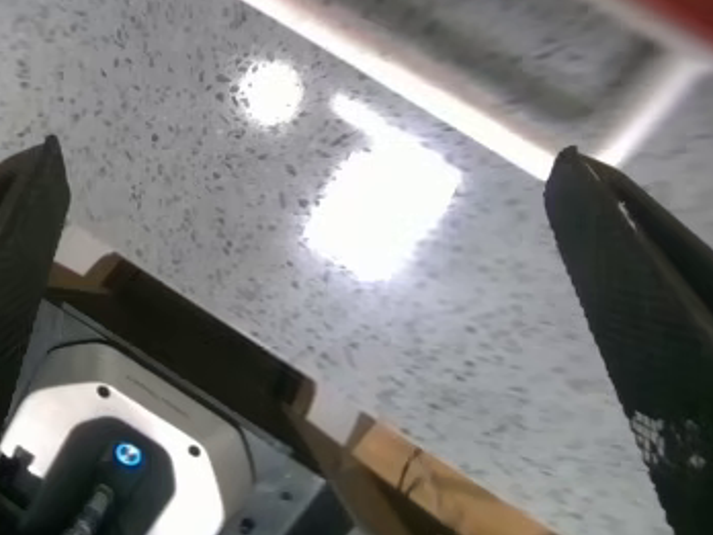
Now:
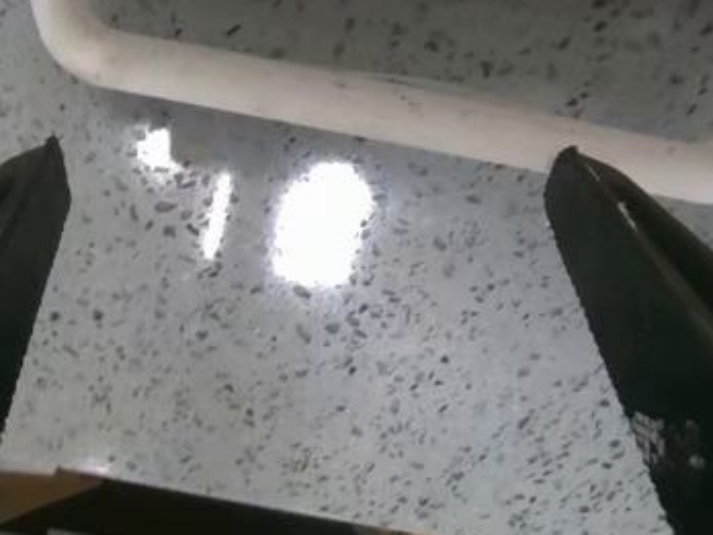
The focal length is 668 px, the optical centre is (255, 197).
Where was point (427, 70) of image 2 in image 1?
[420, 46]
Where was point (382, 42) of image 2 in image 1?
[397, 17]
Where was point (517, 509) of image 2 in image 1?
[388, 385]
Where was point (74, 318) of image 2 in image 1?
[140, 134]
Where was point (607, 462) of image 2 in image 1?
[461, 374]
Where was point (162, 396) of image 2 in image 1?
[177, 210]
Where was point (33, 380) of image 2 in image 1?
[99, 167]
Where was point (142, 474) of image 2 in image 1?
[145, 261]
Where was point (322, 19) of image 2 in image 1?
out of view
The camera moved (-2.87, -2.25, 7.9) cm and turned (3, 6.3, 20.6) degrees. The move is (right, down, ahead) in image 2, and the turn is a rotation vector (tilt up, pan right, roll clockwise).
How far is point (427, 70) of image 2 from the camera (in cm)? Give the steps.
Match in image 1: (420, 46)
Lens distortion: small
Corrected for the turn = (420, 46) rotated by (-3, -6.3, -20.6) degrees = (289, 50)
Disparity in x = 289 - 427 = -138 px
Pixels from centre = 289 - 255 = 34 px
Depth = (focal length * move right - pixels from centre * move ahead) / disparity = (668 * (-2.87) - 34 * 7.9) / (-138) = (-1917.16 - 268.6) / (-138) = -2185.76 / (-138) = 15.8 cm
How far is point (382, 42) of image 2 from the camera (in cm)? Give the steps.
Match in image 1: (397, 17)
Lens distortion: small
Corrected for the turn = (397, 17) rotated by (-3, -6.3, -20.6) degrees = (258, 31)
Disparity in x = 258 - 382 = -124 px
Pixels from centre = 258 - 255 = 3 px
Depth = (focal length * move right - pixels from centre * move ahead) / disparity = (668 * (-2.87) - 3 * 7.9) / (-124) = (-1917.16 - 23.7) / (-124) = -1940.86 / (-124) = 15.7 cm
